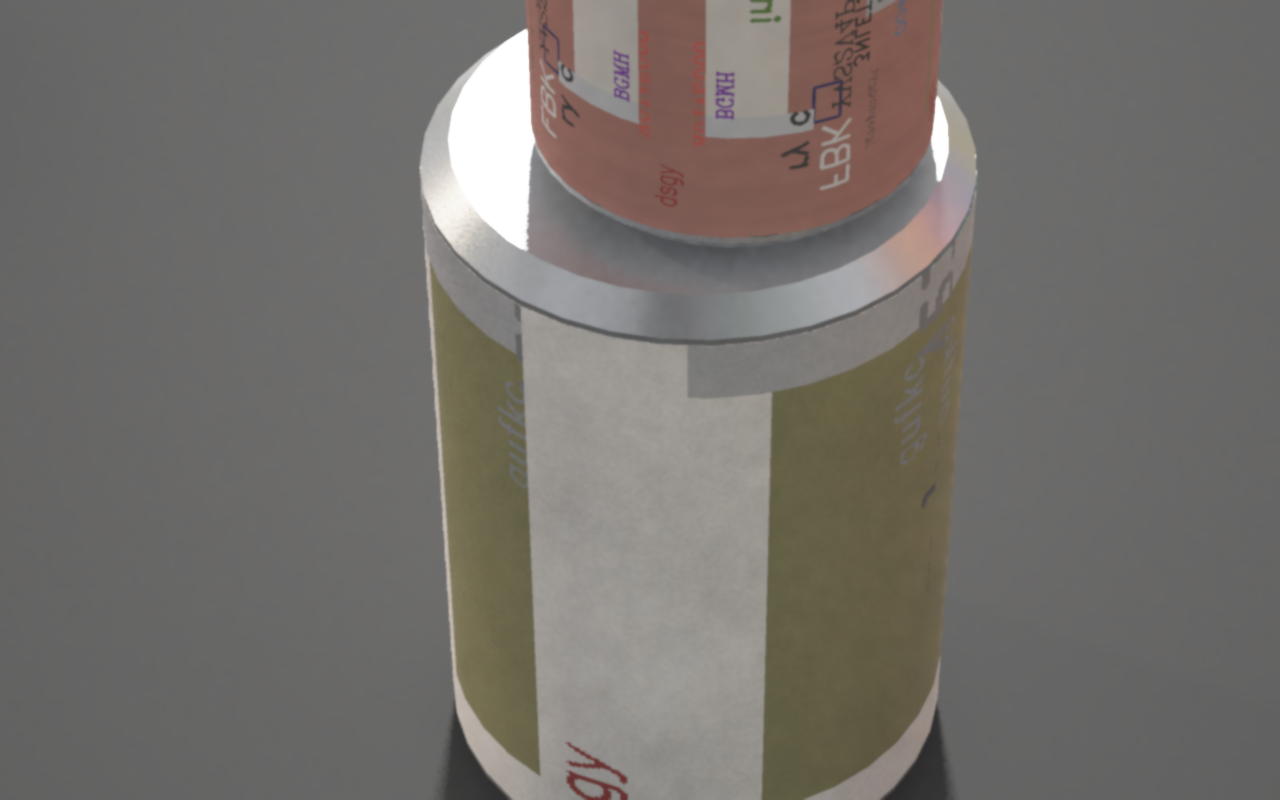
Estimate the distance from the camera to the point at (997, 29). I need it in millimeters. A rough figure will do. Don't use digits.
Six hundred forty-six millimetres.
Tell me the distance from the viewpoint to the point at (608, 649). I need it in millimeters. A rough figure will do. Don't use digits.
Four hundred sixty-one millimetres.
Estimate the extra distance from the camera to the point at (422, 420) compared with the can seen at (689, 474). I need it in millimeters. A rough figure will do. Don't use digits.
One hundred thirty millimetres.
Given the point at (669, 326) and the point at (130, 27), return the one closer to the camera.
The point at (669, 326).
Compute the depth of the point at (757, 283) in camera coordinates. I need it in millimeters. A rough figure will do. Don't use digits.
Four hundred twenty-two millimetres.
Find the distance between the point at (130, 27) and the point at (608, 649). I need it in millimeters. A rough figure will do. Don't use digits.
Two hundred thirty-five millimetres.
How far is the point at (574, 367) to the can seen at (689, 474)? I need it in millimeters. A rough figure will do. Don't use digits.
Twenty-two millimetres.
